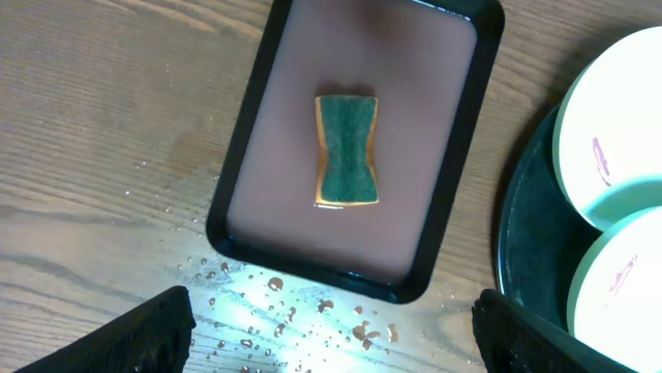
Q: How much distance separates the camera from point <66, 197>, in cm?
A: roughly 29.3 centimetres
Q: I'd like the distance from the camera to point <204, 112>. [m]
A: roughly 0.300 metres
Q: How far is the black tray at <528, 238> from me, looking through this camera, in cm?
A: roughly 31.9 centimetres
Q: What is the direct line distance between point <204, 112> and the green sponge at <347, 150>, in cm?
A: roughly 13.4 centimetres
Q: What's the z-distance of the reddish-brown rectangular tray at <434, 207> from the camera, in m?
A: roughly 0.312 metres
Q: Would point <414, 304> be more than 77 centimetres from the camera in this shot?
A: no
